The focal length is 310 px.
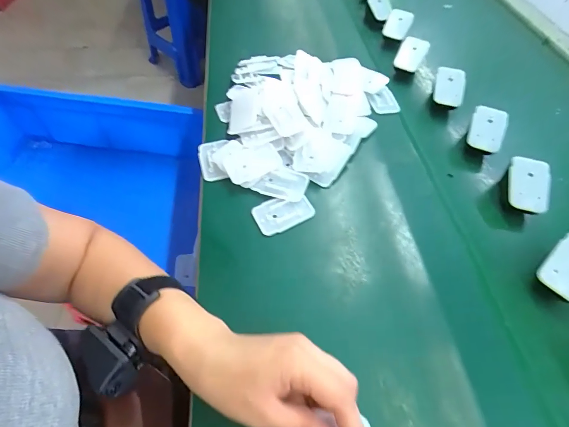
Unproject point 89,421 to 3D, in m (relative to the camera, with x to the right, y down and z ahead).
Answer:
(-0.166, 0.177, 0.266)

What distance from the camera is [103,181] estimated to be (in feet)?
2.58

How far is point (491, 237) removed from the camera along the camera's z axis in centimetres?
37.7

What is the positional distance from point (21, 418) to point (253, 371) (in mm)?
132

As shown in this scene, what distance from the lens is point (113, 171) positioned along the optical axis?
769 mm

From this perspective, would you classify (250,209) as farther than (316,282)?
Yes

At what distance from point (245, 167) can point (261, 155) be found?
0.089ft

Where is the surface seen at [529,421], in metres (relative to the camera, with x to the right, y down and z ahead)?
(0.218, 0.185, 0.278)

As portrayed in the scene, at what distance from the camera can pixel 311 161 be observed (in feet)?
1.30

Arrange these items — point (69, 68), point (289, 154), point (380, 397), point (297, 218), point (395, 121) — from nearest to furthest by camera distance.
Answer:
point (380, 397)
point (297, 218)
point (289, 154)
point (395, 121)
point (69, 68)

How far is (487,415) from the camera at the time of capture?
0.28 metres

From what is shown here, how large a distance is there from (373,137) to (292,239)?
19.7 cm

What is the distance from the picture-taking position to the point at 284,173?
15.63 inches

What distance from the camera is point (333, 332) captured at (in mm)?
311

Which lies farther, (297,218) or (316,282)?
(297,218)

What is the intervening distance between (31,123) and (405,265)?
31.73 inches

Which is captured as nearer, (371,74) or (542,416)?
(542,416)

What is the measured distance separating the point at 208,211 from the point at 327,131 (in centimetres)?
18.9

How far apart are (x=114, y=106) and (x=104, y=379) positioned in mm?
566

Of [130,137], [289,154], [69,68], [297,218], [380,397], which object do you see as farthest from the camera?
[69,68]

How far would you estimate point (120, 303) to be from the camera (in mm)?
262

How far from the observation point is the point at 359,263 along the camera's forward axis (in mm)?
344

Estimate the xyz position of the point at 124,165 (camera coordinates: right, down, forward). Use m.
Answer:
(-0.388, -0.117, 0.757)
